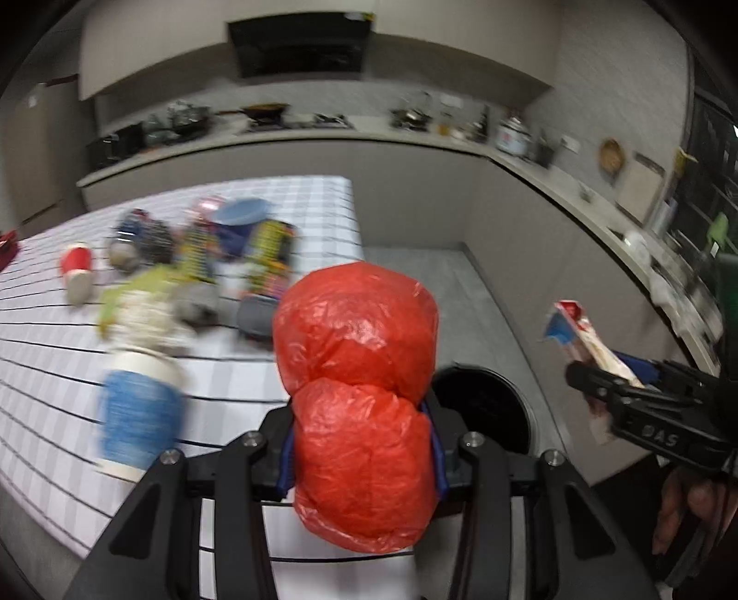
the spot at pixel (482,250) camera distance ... 1.71 m
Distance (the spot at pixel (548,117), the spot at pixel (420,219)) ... 1.37 m
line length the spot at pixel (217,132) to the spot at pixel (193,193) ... 1.47 m
